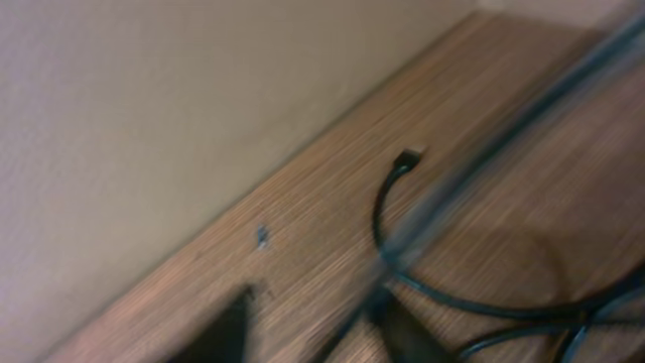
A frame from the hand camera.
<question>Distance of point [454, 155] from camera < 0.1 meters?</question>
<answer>No</answer>
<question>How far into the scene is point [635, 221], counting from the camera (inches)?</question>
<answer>8.0</answer>
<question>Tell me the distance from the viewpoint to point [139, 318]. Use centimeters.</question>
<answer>24.7</answer>
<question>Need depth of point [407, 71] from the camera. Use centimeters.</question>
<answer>34.1</answer>
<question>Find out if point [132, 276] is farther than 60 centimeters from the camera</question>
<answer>No</answer>
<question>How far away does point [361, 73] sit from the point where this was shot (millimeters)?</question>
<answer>304</answer>
